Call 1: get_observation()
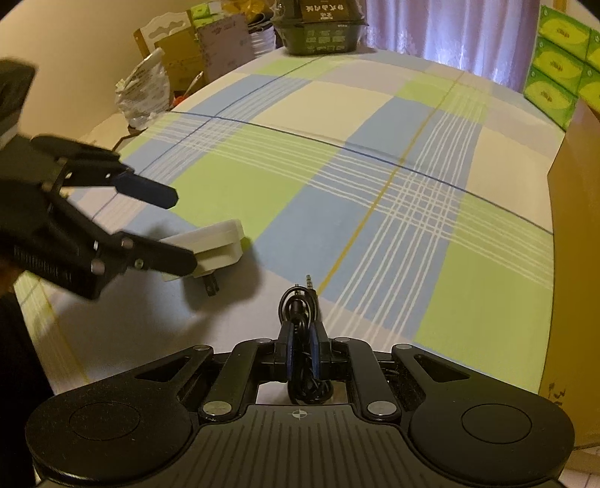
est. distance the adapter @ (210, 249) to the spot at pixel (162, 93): 1128 mm.
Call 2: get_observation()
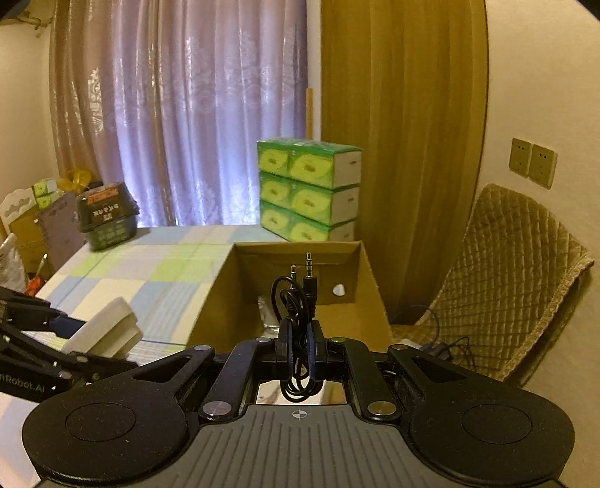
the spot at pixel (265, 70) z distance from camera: 1319 mm.
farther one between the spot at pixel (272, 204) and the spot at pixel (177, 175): The spot at pixel (177, 175).
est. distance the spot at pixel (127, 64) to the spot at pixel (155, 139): 550 mm.
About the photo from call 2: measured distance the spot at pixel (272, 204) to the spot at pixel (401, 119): 423 mm.
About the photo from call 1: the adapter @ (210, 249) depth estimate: 176 mm.
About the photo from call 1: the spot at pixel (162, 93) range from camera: 956 mm.
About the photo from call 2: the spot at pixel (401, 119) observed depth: 683 mm.
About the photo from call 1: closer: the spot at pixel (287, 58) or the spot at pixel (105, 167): The spot at pixel (105, 167).
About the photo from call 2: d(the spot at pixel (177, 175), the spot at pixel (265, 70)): 805 mm.
